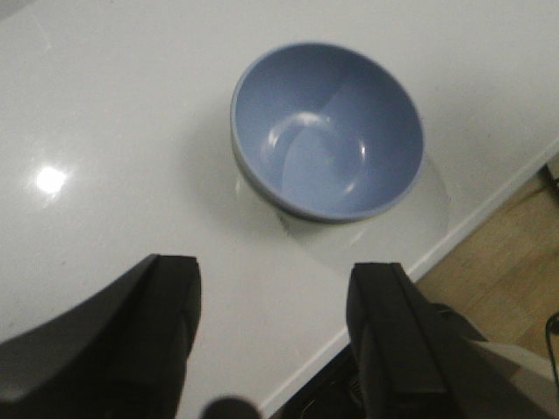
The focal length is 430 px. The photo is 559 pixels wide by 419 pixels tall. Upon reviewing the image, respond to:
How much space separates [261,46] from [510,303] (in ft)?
3.251

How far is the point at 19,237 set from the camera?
1.028 feet

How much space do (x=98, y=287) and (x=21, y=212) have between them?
81 mm

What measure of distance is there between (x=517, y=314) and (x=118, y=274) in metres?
1.056

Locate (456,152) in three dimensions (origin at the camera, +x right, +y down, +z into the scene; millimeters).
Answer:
(148, -48, 361)

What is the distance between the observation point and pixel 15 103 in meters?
0.342

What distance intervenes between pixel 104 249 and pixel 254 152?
128mm

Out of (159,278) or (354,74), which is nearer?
(159,278)

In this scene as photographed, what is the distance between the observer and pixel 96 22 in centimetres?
37.0

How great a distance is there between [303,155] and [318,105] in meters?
0.040

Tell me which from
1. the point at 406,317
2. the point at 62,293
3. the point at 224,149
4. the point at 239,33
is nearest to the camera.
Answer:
the point at 406,317

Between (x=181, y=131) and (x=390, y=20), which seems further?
(x=390, y=20)

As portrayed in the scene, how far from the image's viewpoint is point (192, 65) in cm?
36.6

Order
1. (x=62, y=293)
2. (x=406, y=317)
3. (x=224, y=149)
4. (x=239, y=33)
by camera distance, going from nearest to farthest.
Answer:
(x=406, y=317) < (x=62, y=293) < (x=224, y=149) < (x=239, y=33)

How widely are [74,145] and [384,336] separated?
31.5 centimetres

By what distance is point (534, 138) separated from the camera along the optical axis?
1.218 ft

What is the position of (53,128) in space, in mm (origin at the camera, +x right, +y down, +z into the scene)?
(-177, -64, 339)

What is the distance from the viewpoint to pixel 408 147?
0.305 m

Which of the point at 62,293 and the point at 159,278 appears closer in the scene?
the point at 159,278

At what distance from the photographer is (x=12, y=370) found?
6.9cm

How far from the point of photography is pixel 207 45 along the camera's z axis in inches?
14.68

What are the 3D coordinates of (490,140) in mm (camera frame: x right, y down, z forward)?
(179, -59, 367)

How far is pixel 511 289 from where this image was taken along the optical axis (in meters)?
1.093
